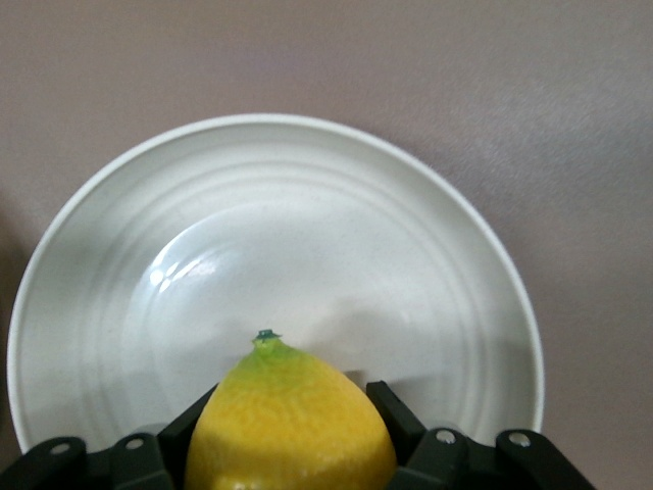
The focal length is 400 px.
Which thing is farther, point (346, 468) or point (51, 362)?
point (51, 362)

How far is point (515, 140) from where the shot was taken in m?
0.162

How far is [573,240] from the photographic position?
163 millimetres

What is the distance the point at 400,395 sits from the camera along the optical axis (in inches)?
6.78

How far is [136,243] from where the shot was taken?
164mm

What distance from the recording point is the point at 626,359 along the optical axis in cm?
16.6

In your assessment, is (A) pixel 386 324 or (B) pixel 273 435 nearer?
(B) pixel 273 435

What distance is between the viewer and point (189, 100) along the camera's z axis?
16.8cm

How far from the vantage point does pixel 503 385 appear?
16.3 cm

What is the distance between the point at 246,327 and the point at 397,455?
3.62 inches

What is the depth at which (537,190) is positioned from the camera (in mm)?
162

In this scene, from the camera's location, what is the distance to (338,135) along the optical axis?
15.4 cm

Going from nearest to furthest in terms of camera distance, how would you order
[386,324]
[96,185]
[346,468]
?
[346,468], [96,185], [386,324]

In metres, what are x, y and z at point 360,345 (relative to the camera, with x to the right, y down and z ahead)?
(0.014, 0.043, 0.173)

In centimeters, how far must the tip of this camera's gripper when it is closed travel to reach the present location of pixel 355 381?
2.4

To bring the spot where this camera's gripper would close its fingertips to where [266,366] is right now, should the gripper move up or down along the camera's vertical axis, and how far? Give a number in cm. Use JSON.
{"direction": "up", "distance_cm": 2.2}

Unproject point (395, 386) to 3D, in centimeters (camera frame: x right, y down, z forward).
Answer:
(2.9, 6.1, 17.2)

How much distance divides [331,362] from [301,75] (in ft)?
0.406

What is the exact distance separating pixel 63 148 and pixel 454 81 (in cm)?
17.3

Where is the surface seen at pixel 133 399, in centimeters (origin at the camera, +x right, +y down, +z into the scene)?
(-8.6, 6.7, 17.2)

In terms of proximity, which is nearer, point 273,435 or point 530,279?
point 273,435

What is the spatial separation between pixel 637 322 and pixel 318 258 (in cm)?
13.6

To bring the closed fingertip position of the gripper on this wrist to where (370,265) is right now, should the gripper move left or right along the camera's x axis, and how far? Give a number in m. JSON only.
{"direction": "right", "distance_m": 0.029}

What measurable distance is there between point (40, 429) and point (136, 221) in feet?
0.293

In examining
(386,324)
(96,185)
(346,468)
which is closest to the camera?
(346,468)

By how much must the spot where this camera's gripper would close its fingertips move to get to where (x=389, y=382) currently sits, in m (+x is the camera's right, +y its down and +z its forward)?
(0.037, 0.000, 0.009)

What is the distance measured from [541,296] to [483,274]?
3.0 cm
